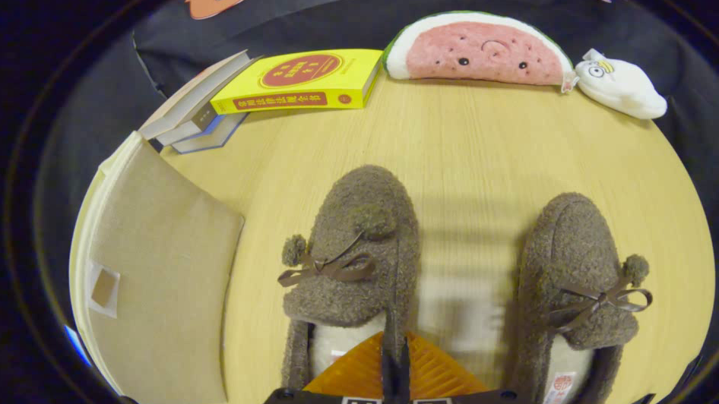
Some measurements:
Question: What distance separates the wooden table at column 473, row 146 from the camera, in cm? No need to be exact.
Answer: Approximately 24 cm.

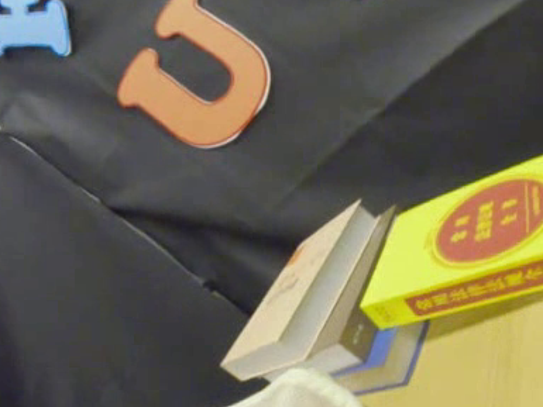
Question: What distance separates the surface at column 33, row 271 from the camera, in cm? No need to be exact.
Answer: Approximately 100 cm.

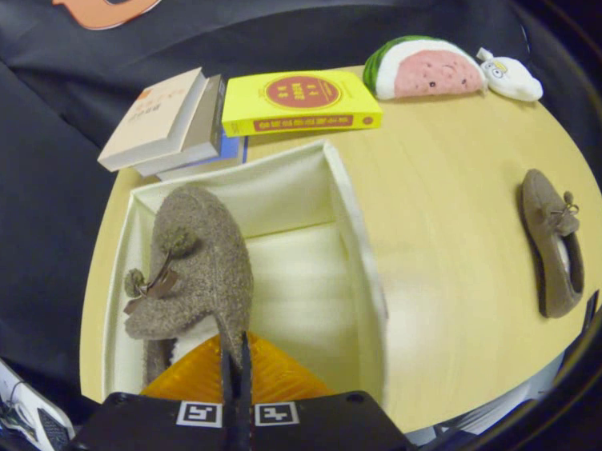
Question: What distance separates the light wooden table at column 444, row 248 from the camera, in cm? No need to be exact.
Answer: Approximately 28 cm.

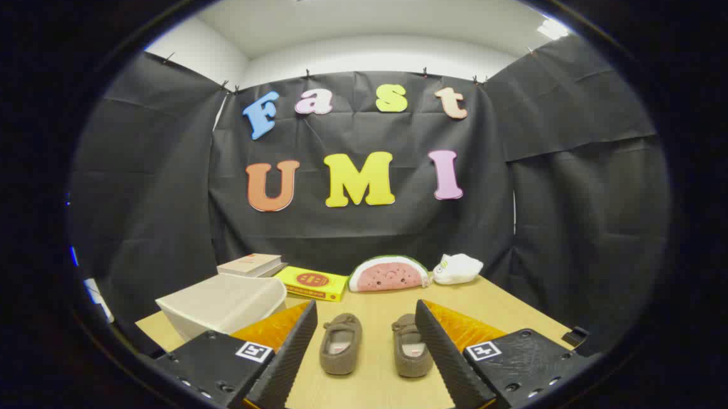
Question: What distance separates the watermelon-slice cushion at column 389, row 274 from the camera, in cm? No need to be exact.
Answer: Approximately 68 cm.

